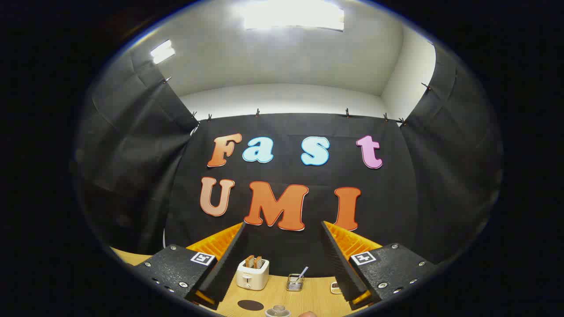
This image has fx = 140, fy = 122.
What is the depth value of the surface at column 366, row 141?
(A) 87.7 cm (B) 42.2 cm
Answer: A
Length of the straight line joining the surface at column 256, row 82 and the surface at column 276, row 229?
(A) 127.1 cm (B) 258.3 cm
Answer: B
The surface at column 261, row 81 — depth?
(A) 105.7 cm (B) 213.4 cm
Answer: B
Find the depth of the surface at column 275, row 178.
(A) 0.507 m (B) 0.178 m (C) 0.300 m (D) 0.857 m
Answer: D
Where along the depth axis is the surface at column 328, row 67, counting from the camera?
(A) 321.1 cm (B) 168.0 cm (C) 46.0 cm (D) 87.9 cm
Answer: B
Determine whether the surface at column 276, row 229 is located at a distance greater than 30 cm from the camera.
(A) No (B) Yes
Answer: B
